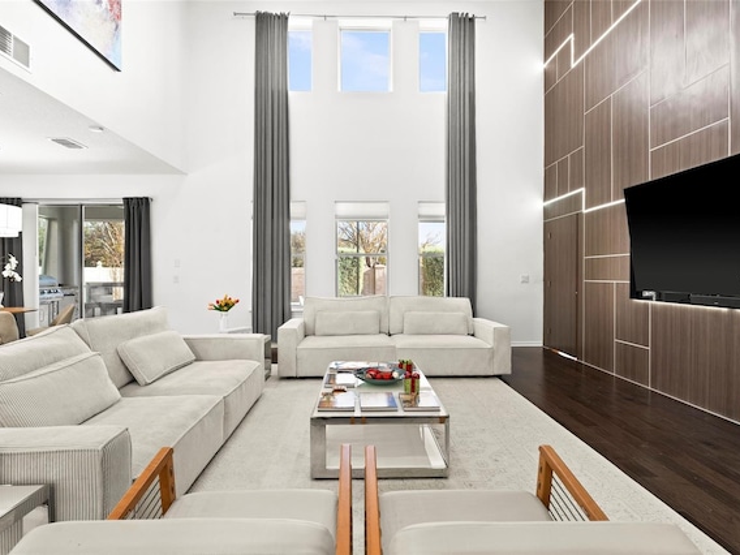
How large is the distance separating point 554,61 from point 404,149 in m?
2.28

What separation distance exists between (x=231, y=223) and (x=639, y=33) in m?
5.29

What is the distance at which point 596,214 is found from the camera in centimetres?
545

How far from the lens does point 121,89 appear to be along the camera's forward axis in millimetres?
5129

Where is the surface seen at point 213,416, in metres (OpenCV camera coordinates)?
(-0.85, 0.75, 2.75)

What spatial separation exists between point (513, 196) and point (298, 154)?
10.2 feet

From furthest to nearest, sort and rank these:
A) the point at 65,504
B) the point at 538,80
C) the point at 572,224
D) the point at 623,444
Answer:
the point at 538,80 → the point at 572,224 → the point at 623,444 → the point at 65,504

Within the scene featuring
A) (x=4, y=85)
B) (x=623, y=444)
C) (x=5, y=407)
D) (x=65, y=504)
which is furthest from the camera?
(x=4, y=85)

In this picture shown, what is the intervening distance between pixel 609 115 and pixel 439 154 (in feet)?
8.12

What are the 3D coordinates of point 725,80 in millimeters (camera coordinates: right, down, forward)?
(2484, -1381, 3543)

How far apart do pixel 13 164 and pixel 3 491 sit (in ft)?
21.1

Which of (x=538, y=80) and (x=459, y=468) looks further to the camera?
(x=538, y=80)

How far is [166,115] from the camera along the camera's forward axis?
6305mm

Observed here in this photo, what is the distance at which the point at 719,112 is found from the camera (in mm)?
3584

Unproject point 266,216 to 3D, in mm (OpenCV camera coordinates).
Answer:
(-1432, -837, 6996)

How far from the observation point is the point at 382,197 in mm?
7145

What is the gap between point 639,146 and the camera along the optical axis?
4574mm

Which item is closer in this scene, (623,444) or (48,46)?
(623,444)

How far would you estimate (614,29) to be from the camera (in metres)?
5.09

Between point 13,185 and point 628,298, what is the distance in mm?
7962

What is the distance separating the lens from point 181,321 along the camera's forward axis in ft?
23.6

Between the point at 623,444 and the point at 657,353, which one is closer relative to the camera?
the point at 623,444

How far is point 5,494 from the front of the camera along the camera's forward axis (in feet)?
4.95
